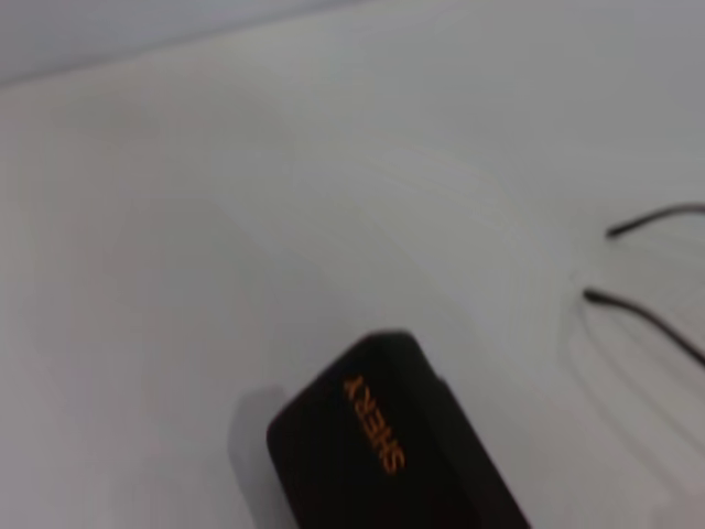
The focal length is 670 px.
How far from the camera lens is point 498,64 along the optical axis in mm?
435

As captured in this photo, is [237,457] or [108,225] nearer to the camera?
[237,457]

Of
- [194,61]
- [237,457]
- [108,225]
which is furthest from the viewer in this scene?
[194,61]

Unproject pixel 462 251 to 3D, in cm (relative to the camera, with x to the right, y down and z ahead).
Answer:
(5.8, -0.8, 33.5)

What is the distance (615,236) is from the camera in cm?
36.8

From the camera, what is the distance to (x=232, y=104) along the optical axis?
36.1 centimetres

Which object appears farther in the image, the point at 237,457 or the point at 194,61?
the point at 194,61

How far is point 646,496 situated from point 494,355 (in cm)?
8.4

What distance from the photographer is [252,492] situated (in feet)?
0.817

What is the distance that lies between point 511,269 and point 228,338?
146 mm

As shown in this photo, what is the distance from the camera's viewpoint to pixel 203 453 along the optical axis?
0.830 feet

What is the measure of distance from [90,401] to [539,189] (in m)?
0.255

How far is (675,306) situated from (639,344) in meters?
0.038

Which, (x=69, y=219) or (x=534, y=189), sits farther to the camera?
(x=534, y=189)

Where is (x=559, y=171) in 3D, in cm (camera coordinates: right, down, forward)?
(12.3, -5.5, 38.8)

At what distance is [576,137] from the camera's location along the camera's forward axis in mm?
411

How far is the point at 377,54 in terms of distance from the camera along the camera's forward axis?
1.351 ft

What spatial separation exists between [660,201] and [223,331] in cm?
26.8

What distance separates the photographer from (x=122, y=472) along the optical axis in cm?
24.3

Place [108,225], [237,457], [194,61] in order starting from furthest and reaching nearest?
[194,61]
[108,225]
[237,457]

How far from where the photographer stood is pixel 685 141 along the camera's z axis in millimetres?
435

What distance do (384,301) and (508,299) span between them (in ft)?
0.209

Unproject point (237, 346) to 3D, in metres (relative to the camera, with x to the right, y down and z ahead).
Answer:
(-0.045, 0.033, 0.280)
